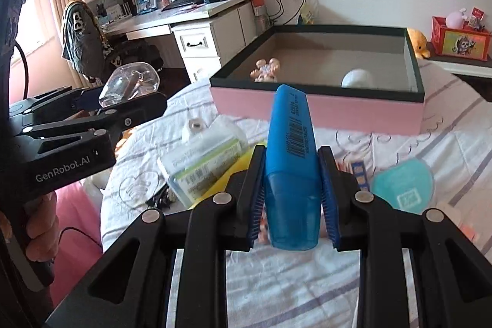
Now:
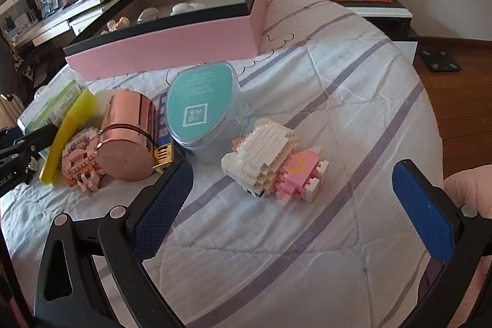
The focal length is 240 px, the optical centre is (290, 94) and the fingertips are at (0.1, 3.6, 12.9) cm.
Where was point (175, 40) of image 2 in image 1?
[348, 108]
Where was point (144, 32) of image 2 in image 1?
[314, 93]
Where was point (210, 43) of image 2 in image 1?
[383, 118]
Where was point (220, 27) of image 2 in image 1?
[395, 108]
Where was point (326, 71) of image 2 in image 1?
[471, 159]
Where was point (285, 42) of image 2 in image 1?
[438, 125]
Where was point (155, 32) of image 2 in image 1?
[327, 96]
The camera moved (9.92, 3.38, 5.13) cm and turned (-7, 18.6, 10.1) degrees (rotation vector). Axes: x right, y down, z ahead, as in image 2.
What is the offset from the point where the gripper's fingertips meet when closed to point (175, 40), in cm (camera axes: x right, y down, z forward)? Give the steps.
Match in image 1: (348, 108)
Lens distortion: too large to triangulate
Depth ≈ 22.0 cm
Right of the camera ≈ -11.8 cm
Down from the camera ≈ -5.5 cm
Offset = (right, down, depth) - fingertips = (-11.8, -5.5, 22.0) - (0.1, 3.6, 12.9) = (-11.9, -9.1, 9.1) cm
Is that point where the fingertips would close? no
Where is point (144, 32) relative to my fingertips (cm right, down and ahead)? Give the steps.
Match in image 1: (314, 93)
Lens distortion: too large to triangulate
Depth ≈ 21.2 cm
Right of the camera ≈ -15.5 cm
Down from the camera ≈ -6.5 cm
Offset = (right, down, depth) - fingertips = (-15.5, -6.5, 21.2) - (0.1, 3.6, 12.9) = (-15.6, -10.1, 8.3) cm
Is that point where the fingertips would close? no
